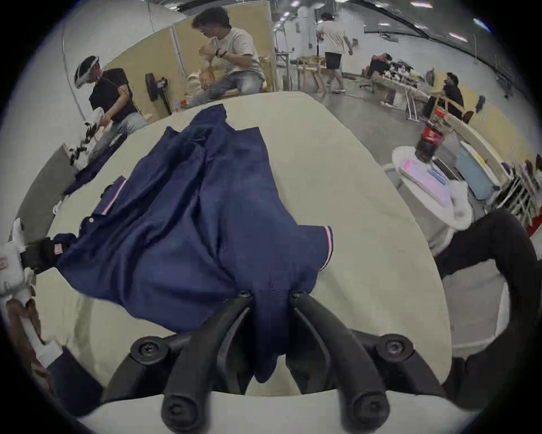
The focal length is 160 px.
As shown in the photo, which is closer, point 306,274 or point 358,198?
point 306,274

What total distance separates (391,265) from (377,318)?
2.82 inches

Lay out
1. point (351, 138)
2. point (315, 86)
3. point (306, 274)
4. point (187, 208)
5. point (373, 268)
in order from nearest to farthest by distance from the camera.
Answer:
point (306, 274)
point (373, 268)
point (187, 208)
point (351, 138)
point (315, 86)

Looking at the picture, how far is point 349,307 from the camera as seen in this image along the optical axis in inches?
5.82

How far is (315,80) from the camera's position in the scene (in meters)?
2.378

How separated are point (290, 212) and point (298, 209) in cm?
1.3

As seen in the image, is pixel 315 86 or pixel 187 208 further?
pixel 315 86

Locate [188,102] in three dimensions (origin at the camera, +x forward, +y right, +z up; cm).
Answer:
(123.3, -84.6, 117.3)

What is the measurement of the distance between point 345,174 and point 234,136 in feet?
0.763

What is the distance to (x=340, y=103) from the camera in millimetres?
1874

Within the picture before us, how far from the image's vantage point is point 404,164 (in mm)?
290

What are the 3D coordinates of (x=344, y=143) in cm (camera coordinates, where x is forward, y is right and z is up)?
(32.8, 17.4, 17.3)

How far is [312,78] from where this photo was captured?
234.5 cm

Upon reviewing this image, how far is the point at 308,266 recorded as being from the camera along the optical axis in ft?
0.477

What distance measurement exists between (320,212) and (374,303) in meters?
0.141

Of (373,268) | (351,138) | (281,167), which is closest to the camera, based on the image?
(373,268)

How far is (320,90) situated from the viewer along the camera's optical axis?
2368 millimetres

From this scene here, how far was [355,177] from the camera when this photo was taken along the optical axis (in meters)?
0.258

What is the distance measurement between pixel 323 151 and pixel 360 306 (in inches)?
11.37

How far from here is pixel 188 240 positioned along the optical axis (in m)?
0.171

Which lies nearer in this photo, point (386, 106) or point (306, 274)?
point (306, 274)

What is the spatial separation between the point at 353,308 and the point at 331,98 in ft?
9.673

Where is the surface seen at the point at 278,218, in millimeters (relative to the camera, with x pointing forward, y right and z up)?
(181, 8, -2)
